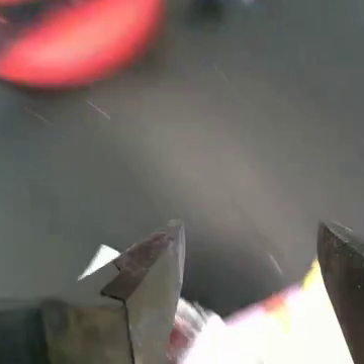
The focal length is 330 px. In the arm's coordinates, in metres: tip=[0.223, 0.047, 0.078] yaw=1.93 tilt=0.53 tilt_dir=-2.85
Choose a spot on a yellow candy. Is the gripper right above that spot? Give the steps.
Yellow candy: pixel (304, 314)
Spot straight below the gripper: (233, 238)
Error right in the image ≈ 0.041 m
Error up in the image ≈ -0.043 m
Image right, in the arm's axes = (cos(yaw), sin(yaw)) = (cos(1.93), sin(1.93)) = (-0.352, 0.936)
Image up, in the arm's axes = (-sin(yaw), cos(yaw)) = (-0.936, -0.352)
Move = error right × image right + error up × image up = 0.041 × (-0.352, 0.936) + (-0.043) × (-0.936, -0.352) = (0.026, 0.054) m
Goal = tip + move = (0.223, 0.047) + (0.026, 0.054) = (0.249, 0.101) m
Distance to move = √(0.026² + 0.054²) = 0.060 m
Lined up (within 0.02 m)? 0.060 ≥ 0.02, so no
